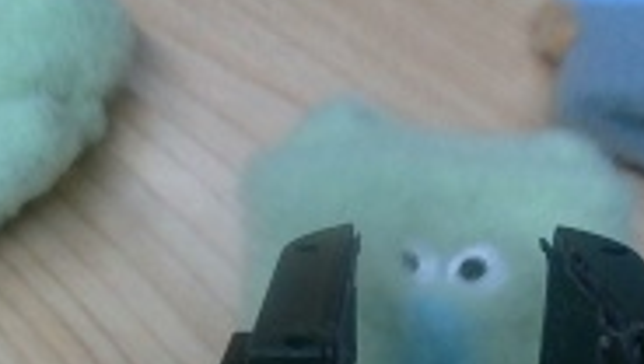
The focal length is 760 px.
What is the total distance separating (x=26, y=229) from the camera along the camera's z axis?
0.509ft

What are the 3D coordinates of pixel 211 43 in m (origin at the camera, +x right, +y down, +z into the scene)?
(-0.026, -0.032, 0.187)

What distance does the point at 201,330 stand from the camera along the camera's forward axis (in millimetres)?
143

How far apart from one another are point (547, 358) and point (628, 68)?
0.093 metres

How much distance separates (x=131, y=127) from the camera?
17.1cm

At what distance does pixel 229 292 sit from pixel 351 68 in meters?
0.065

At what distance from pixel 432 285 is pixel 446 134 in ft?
0.238

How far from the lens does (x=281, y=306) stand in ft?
0.258

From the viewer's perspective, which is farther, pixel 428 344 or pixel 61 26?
pixel 61 26

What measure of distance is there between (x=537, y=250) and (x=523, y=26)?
0.104m

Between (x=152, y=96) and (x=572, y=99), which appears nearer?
(x=572, y=99)

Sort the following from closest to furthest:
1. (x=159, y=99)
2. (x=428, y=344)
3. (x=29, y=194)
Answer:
(x=428, y=344) → (x=29, y=194) → (x=159, y=99)

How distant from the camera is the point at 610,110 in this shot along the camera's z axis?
0.506 feet

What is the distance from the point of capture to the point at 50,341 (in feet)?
0.463

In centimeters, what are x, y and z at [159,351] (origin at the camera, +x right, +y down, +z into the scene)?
(-3.0, 3.1, 14.0)

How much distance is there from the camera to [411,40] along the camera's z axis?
0.622ft

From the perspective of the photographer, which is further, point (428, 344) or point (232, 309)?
point (232, 309)

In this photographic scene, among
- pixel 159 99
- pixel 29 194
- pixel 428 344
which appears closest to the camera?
pixel 428 344

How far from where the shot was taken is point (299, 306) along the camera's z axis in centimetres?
7.8

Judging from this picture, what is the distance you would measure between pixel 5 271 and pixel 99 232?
19 mm

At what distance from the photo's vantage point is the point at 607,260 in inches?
3.32

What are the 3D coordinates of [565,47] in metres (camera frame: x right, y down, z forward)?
(0.057, -0.031, 0.178)

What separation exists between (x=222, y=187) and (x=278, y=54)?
0.133ft
